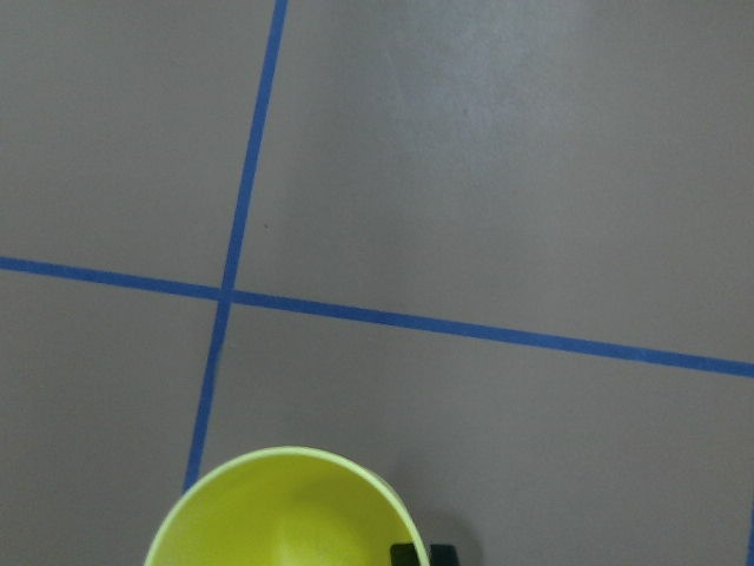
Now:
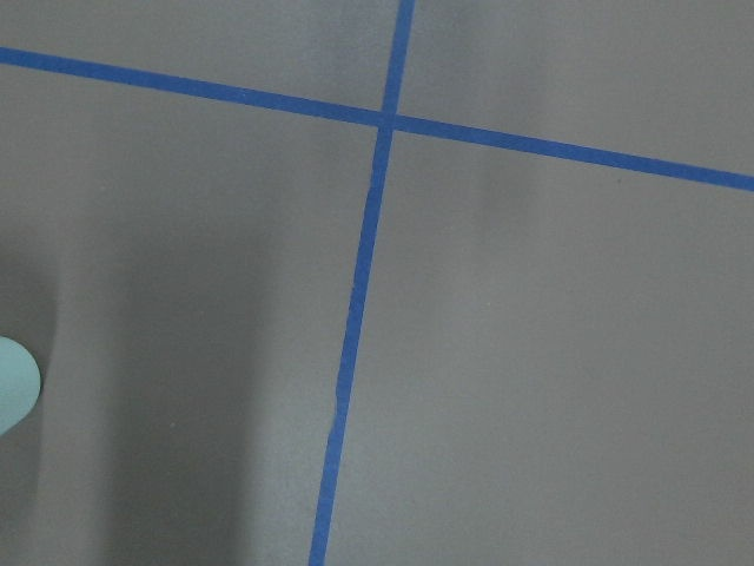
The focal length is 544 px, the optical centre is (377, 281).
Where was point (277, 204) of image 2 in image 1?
[674, 445]
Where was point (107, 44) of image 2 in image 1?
[522, 307]
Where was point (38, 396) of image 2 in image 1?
out of view
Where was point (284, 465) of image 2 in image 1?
out of view
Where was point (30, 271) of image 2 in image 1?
[460, 506]
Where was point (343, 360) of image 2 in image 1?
out of view
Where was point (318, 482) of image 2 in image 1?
out of view
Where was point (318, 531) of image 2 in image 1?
out of view
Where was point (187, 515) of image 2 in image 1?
out of view
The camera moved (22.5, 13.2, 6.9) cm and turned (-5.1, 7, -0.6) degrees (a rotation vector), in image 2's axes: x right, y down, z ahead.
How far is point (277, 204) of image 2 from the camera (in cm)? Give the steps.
In image 1: (674, 445)
Lens distortion: small
Corrected for the turn = (674, 445) rotated by (5.1, -7, 0.6) degrees = (586, 388)
Disparity in x = 586 − 277 = 309 px
Pixels from centre = 586 − 377 = 209 px
Depth = (focal length × move right − pixels from centre × move ahead) ÷ disparity = (544 × 22.5 − 209 × 6.9) ÷ 309 = (12240 − 1442.1) ÷ 309 = 10797.9 ÷ 309 = 34.9 cm
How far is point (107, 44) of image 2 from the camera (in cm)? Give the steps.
In image 1: (522, 307)
Lens distortion: small
Corrected for the turn = (522, 307) rotated by (5.1, -7, 0.6) degrees = (453, 260)
Disparity in x = 453 − 107 = 346 px
Pixels from centre = 453 − 377 = 76 px
Depth = (focal length × move right − pixels from centre × move ahead) ÷ disparity = (544 × 22.5 − 76 × 6.9) ÷ 346 = (12240 − 524.4) ÷ 346 = 11715.6 ÷ 346 = 33.9 cm
